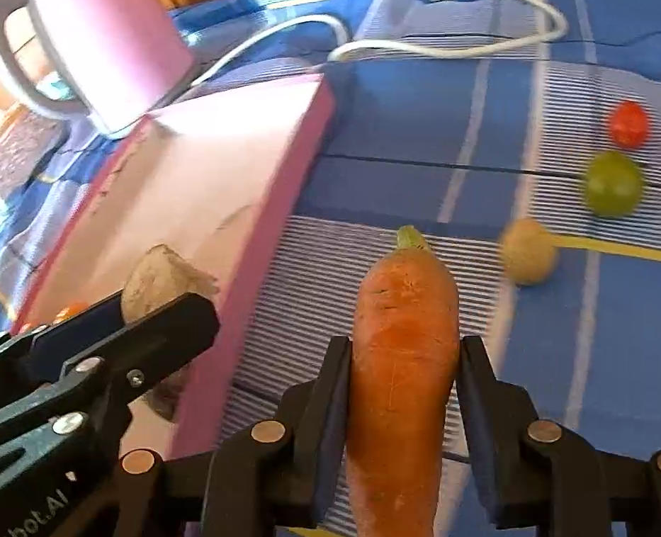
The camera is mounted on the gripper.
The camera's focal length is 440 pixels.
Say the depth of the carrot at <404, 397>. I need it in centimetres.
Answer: 9.9 centimetres
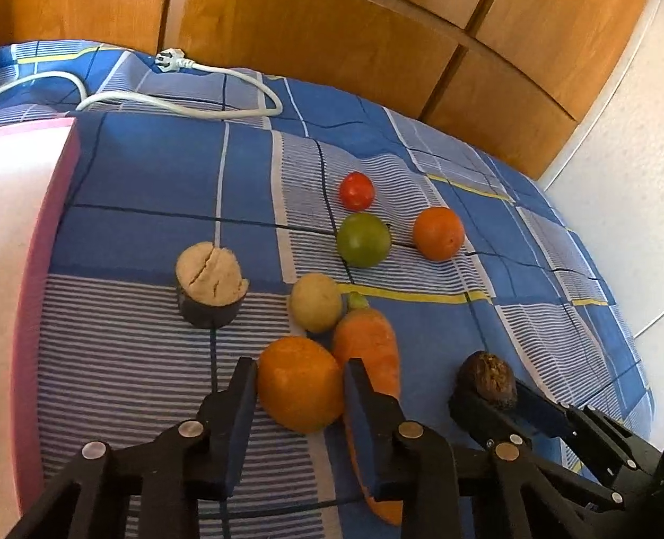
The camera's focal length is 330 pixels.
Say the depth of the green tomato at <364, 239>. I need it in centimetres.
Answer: 18.7 centimetres
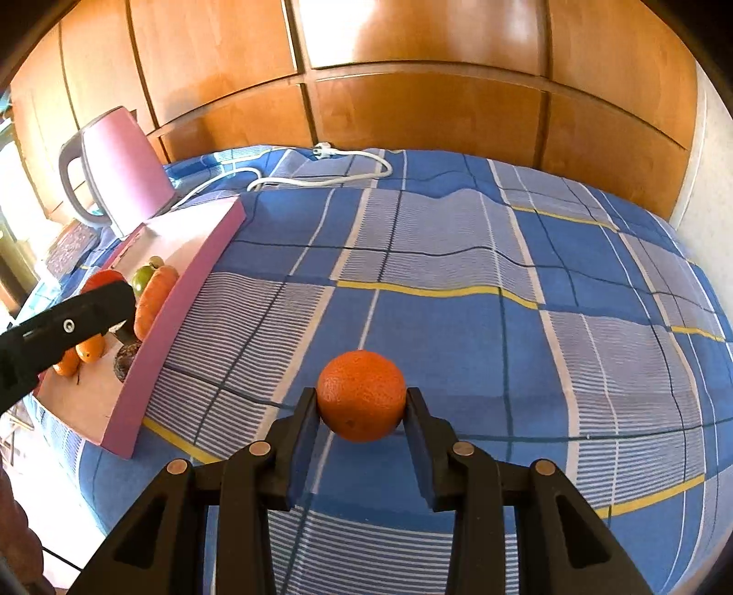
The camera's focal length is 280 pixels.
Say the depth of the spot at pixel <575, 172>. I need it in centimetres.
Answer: 33.5 centimetres
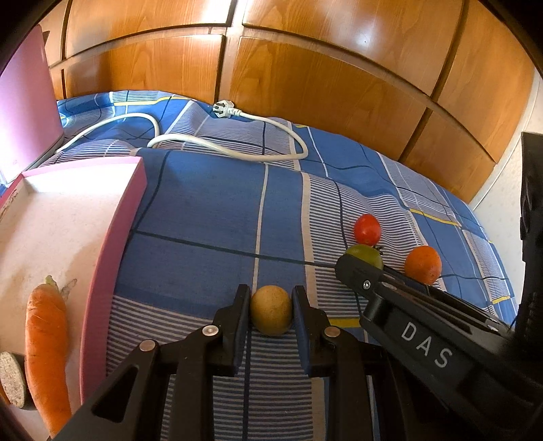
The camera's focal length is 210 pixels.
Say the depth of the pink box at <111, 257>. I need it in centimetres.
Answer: 9.8 centimetres
